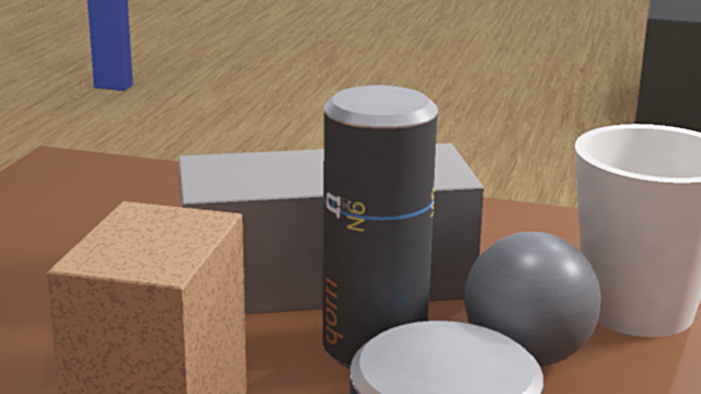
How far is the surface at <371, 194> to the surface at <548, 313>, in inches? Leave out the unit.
3.9
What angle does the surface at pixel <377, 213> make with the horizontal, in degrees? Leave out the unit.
90
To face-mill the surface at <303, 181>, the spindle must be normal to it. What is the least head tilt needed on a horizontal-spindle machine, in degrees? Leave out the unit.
90
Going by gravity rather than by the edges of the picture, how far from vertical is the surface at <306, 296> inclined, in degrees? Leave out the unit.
0
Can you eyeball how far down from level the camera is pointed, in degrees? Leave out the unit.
23
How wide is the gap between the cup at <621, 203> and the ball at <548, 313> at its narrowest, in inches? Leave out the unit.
0.7
